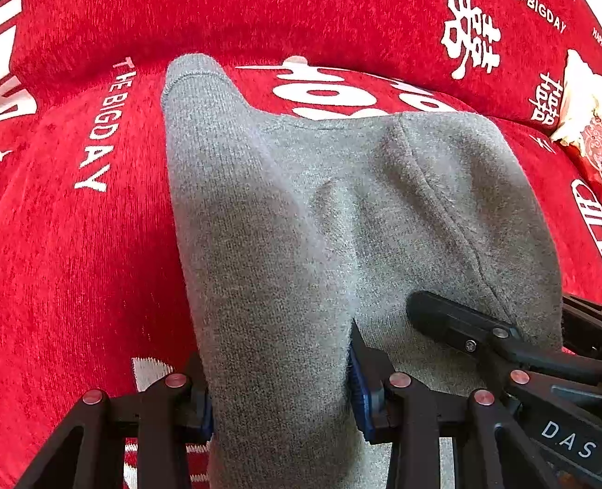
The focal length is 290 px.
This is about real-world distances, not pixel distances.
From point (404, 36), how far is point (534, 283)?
408 mm

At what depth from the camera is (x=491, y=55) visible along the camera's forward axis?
1.231 feet

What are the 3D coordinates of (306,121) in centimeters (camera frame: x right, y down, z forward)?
(0.4, -7.7, 16.8)

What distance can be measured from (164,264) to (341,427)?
0.435ft

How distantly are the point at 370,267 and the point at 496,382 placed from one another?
0.073 m

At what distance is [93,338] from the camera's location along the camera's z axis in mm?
128

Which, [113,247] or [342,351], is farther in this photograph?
[113,247]

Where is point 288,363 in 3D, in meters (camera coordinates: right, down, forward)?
(-0.003, 0.034, 0.078)

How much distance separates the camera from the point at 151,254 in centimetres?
15.9

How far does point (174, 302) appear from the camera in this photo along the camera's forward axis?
148 mm

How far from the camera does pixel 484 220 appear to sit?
0.386 ft

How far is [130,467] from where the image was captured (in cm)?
9.5

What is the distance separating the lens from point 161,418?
0.056 meters

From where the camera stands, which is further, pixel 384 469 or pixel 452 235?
pixel 452 235

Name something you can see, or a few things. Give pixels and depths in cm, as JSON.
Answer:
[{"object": "red chenille cover", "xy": [63, 260], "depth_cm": 14.5}, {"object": "small grey garment", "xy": [286, 222], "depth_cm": 9.9}]

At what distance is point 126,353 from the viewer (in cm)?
13.0

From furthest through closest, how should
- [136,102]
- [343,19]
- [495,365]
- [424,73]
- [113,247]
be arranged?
[424,73]
[343,19]
[136,102]
[113,247]
[495,365]

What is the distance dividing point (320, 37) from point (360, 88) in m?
0.093
